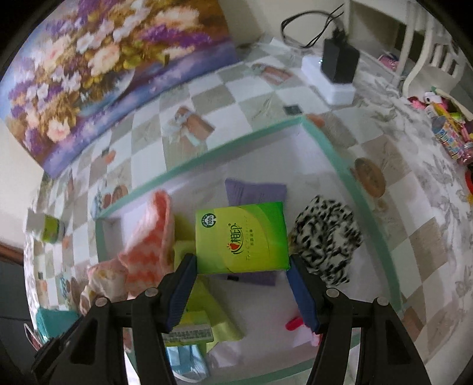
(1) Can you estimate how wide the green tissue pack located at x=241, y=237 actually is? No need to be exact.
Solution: about 6 centimeters
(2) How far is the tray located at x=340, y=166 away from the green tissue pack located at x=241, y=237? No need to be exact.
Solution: about 12 centimeters
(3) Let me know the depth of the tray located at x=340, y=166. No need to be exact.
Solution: about 16 centimeters
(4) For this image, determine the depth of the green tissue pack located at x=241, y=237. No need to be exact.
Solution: about 12 centimeters
